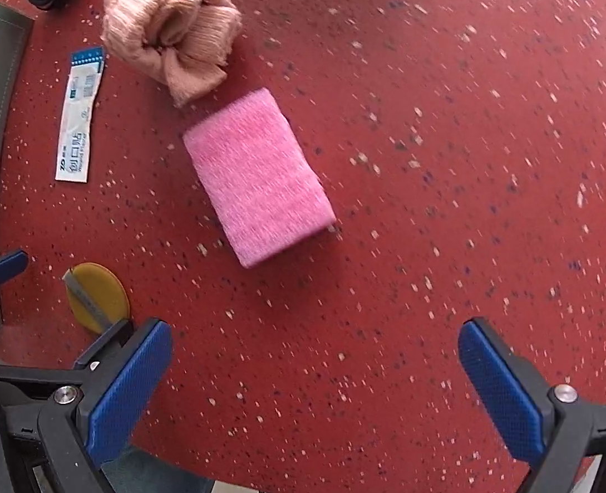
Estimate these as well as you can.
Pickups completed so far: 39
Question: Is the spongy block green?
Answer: No, it's pink.

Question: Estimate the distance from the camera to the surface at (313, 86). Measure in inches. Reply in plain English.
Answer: 6.0in from the camera.

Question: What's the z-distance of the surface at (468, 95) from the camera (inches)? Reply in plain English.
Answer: 5.6in.

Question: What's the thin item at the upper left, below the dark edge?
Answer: a small white and blue packet

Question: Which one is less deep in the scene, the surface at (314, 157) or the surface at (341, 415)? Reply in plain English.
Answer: The surface at (314, 157) is nearer.

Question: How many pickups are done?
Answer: 39 pickups

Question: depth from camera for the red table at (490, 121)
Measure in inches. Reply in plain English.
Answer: That's 5.7in.

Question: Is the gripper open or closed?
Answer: The gripper is open.

